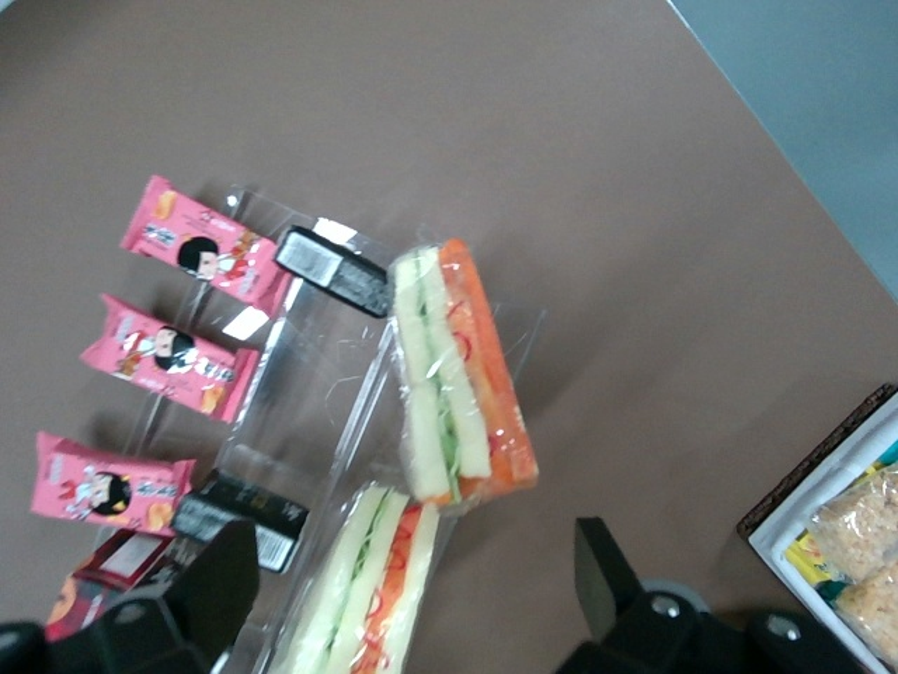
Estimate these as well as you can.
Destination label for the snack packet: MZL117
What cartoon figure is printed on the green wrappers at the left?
The wrappers are pink; the figure has black hair.
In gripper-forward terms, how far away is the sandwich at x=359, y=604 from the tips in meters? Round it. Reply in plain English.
That'd be 0.11 m.
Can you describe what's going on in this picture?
A clear plastic tray with compartments sits on a grey-brown surface, holding pink snack packets, small dark boxes and wrapped sandwiches. At the right edge is part of a container with a dark rim and a white lining, holding clear-wrapped, light brown food. Black gripper fingers reach in from the bottom of the view.
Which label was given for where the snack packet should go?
The snack packet should go to MZL117.
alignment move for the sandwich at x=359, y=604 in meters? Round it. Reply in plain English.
Just 0.04 m left and 0.10 m down.
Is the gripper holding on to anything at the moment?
No, it doesn't appear to be holding anything.
